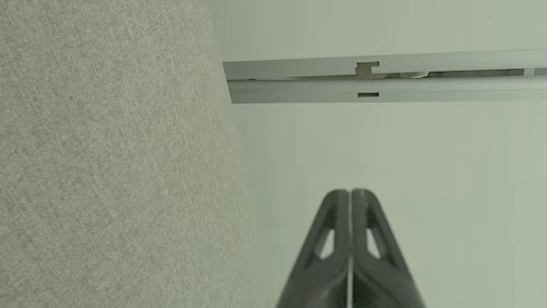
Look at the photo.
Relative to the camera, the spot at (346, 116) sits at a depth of 73 cm.
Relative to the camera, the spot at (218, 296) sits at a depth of 35 cm.
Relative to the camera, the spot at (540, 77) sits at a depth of 63 cm.
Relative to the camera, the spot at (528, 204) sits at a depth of 73 cm.
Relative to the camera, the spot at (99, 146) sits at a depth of 23 cm.
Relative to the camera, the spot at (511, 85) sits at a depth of 64 cm.
